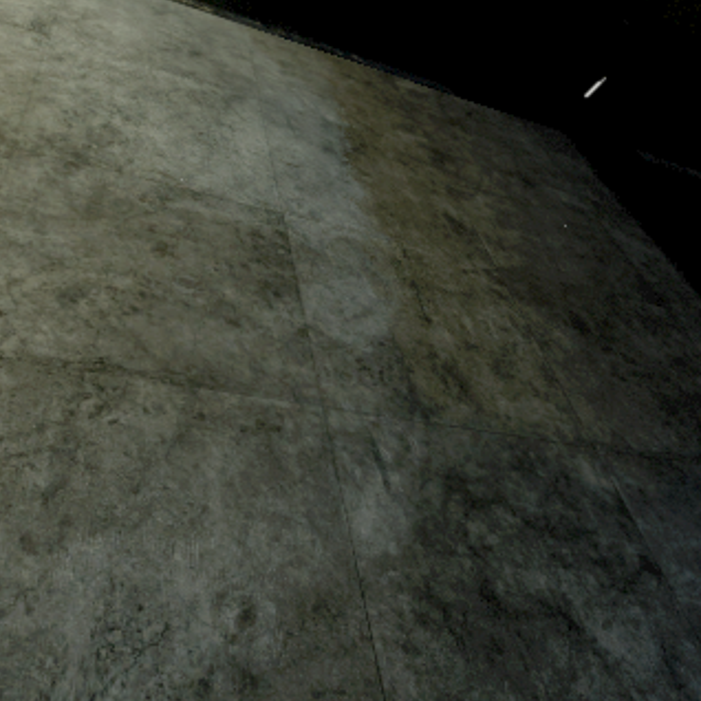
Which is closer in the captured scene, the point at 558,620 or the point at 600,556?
the point at 558,620

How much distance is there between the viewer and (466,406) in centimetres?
292

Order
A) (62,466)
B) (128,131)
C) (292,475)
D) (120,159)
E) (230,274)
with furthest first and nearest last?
(128,131) → (120,159) → (230,274) → (292,475) → (62,466)

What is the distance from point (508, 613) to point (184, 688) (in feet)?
3.46

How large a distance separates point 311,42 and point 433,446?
20.1ft

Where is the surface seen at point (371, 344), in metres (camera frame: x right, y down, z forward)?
(0.08, -0.03, 2.96)

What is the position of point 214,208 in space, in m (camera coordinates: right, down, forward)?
(-0.64, -0.67, 3.21)

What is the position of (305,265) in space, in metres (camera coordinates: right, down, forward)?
(-0.21, -0.39, 3.18)

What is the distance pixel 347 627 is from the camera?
78.2 inches

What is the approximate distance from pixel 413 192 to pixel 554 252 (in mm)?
948

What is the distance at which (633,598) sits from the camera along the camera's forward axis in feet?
8.35

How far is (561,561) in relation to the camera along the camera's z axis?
253 centimetres

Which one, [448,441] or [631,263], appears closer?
[448,441]

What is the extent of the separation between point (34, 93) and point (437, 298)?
2.20m

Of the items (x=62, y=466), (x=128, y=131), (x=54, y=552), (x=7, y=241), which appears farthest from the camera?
(x=128, y=131)

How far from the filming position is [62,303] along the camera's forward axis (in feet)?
7.83

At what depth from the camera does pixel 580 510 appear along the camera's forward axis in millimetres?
2762

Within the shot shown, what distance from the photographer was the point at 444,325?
3.30m

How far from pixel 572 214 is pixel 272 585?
12.5 feet

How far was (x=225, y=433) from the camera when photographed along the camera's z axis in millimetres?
2287

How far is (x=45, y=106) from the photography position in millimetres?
3233

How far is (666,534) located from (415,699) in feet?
4.70

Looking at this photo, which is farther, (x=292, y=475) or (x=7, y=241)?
(x=7, y=241)
